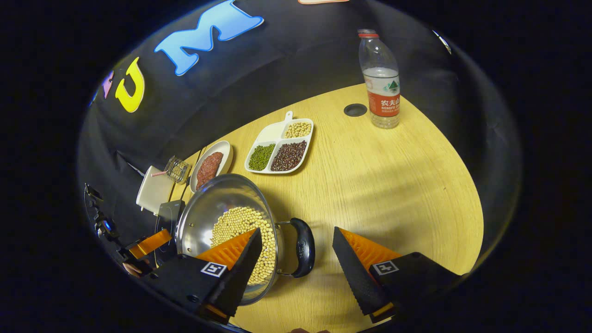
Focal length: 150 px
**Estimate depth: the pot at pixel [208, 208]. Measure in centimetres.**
28.1

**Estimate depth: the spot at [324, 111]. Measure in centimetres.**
35.2

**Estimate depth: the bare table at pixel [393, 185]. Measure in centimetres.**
18.0

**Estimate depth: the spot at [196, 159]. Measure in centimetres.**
56.7

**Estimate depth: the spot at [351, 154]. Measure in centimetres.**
24.3

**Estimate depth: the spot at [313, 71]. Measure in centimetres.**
35.0

